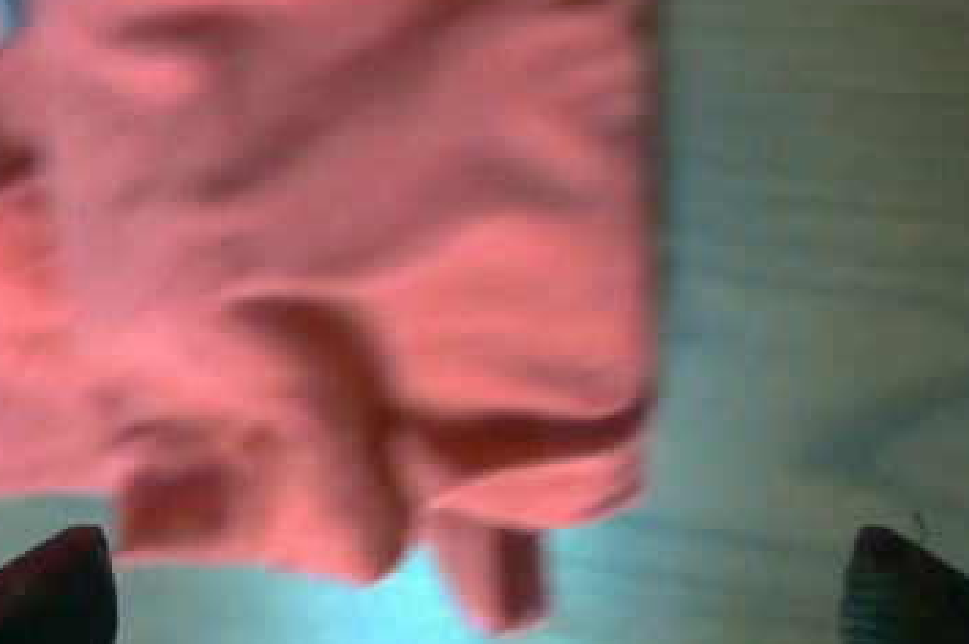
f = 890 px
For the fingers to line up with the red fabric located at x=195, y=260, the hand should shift 5.6 cm to the left.
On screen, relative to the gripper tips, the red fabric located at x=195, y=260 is higher.
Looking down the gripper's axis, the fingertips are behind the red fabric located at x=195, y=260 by 8.8 cm.
